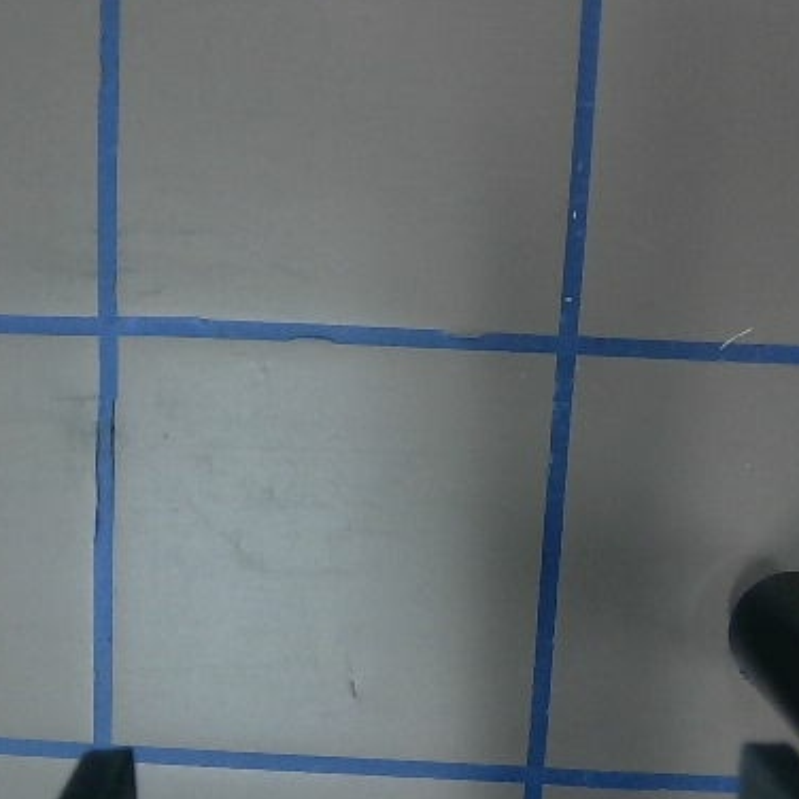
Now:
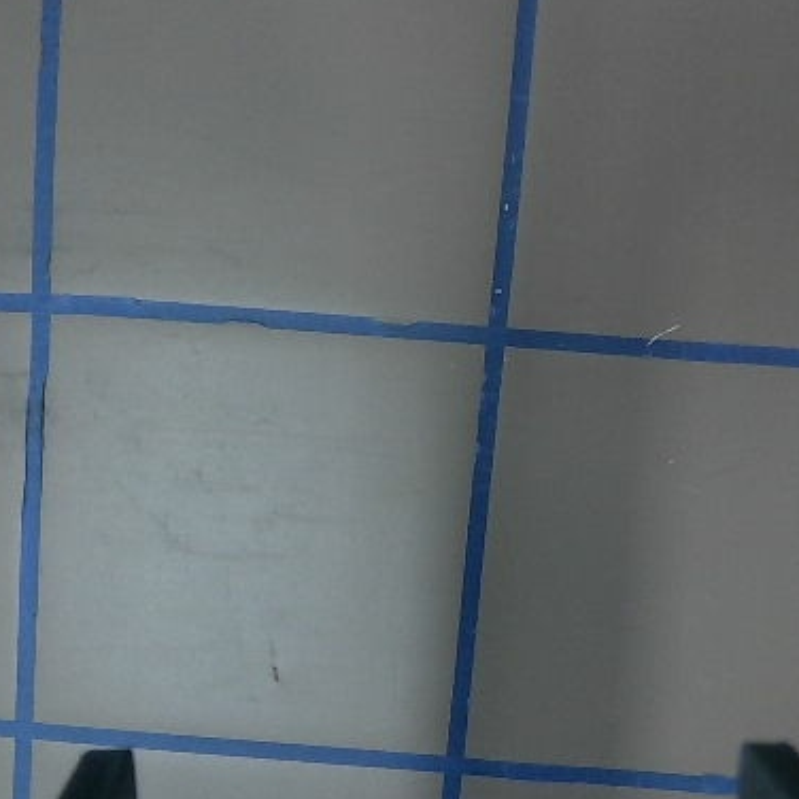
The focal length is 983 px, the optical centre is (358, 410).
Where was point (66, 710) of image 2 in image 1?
[145, 732]
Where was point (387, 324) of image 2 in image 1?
[457, 335]
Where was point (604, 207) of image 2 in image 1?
[674, 211]
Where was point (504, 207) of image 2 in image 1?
[573, 214]
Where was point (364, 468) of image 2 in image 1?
[437, 481]
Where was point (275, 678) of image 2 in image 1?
[352, 694]
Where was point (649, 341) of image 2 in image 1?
[721, 345]
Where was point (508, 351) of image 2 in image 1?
[580, 360]
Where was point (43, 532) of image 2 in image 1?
[116, 555]
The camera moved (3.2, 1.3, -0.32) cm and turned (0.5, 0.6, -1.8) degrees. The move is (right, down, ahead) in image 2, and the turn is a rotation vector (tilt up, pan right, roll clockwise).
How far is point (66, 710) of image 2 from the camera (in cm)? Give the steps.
Same point in image 1: (145, 732)
Lens distortion: small
With the camera's turn undone = (145, 732) rotated by (-0.5, -0.6, 1.8) degrees = (123, 735)
Parallax in x = 123 − 66 = 57 px
Pixels from centre = 123 − 358 = -235 px
Depth = (focal length × move right − pixels from centre × move ahead) / parallax = (983 × 3.2 − (-235) × (-0.32)) / 57 = (3145.6 − 75.2) / 57 = 3070.4 / 57 = 53.9 cm
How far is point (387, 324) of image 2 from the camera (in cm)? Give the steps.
Same point in image 1: (457, 335)
Lens distortion: small
With the camera's turn undone = (457, 335) rotated by (-0.5, -0.6, 1.8) degrees = (449, 347)
Parallax in x = 449 − 387 = 62 px
Pixels from centre = 449 − 358 = 91 px
Depth = (focal length × move right − pixels from centre × move ahead) / parallax = (983 × 3.2 − 91 × (-0.32)) / 62 = (3145.6 − (-29.12)) / 62 = 3174.72 / 62 = 51.2 cm
